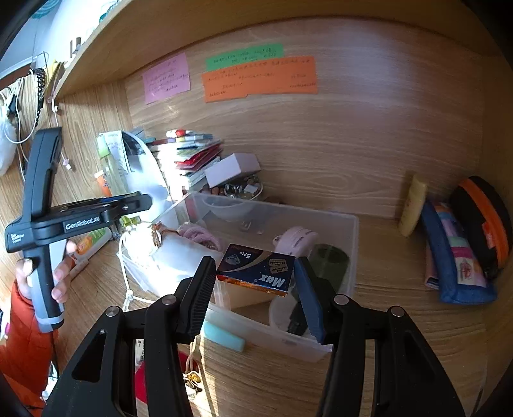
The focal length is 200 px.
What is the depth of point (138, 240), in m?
0.17
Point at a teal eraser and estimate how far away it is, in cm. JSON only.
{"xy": [224, 335], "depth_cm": 17.1}
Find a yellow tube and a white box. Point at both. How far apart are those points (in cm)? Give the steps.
Yellow tube: at (414, 205), depth: about 23.2 cm
White box: at (232, 168), depth: about 31.2 cm
Gap in the image plane: about 28.7 cm
Depth gap = 31.2 - 23.2 = 8.0 cm
Straight-line distance = sqrt(gap in the image plane^2 + depth gap^2) = sqrt(28.7^2 + 8.0^2) = 29.8 cm
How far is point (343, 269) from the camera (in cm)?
15.9
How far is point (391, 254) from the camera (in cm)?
24.5
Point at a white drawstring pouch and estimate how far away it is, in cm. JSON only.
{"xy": [173, 253], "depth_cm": 16.5}
